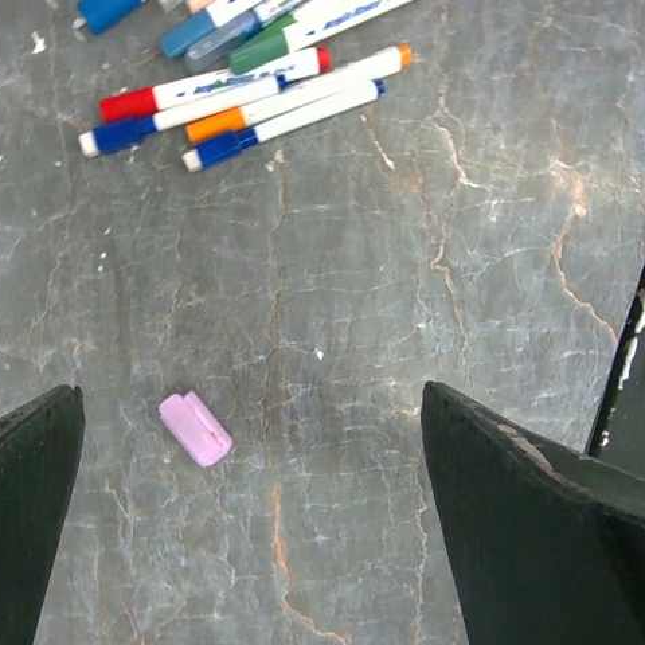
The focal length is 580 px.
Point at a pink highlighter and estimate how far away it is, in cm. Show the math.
Pixel: (191, 422)
Opposite edges: (169, 396), (220, 458)
Apparent size = sqrt((220 - 169)^2 + (458 - 396)^2) = 80 px
Physical size: about 4.4 cm
Distance from the camera = focal length * physical size / apparent size = 580 * 4.4 / 80 = 31.9 cm
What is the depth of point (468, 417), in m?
0.117
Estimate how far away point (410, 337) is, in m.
0.323
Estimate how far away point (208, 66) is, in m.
0.308
